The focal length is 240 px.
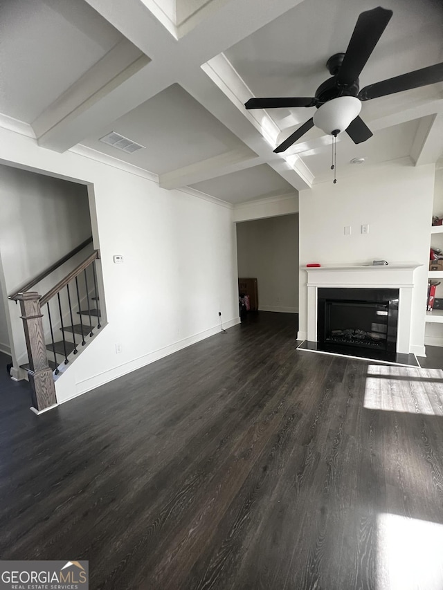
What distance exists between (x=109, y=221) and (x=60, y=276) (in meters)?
1.46

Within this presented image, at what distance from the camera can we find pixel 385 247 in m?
3.48

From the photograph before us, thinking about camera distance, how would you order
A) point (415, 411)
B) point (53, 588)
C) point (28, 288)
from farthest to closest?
point (28, 288)
point (415, 411)
point (53, 588)

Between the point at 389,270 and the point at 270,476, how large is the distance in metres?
3.15

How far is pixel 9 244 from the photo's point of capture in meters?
3.13

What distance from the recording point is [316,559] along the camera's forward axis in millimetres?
1098

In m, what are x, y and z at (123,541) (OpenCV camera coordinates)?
(-0.50, 1.26, 1.20)

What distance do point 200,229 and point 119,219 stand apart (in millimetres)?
1728

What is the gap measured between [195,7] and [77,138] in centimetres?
161

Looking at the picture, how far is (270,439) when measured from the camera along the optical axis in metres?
1.88

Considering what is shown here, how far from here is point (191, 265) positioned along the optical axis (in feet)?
14.2

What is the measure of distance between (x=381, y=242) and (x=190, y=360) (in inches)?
132

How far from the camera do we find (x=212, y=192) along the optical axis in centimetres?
442

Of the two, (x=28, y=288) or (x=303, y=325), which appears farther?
(x=303, y=325)

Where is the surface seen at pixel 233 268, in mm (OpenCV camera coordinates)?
(286, -621, 5594)

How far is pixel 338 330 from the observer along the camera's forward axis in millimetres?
4000

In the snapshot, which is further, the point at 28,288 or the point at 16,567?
the point at 28,288

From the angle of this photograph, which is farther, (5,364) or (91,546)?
(5,364)

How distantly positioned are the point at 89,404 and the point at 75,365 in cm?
47

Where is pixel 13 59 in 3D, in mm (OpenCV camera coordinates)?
(-1364, -1548, 1553)

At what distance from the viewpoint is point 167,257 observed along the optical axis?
12.6 feet

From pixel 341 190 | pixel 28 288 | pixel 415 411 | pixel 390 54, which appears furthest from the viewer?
pixel 341 190

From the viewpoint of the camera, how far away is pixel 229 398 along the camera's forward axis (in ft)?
8.20
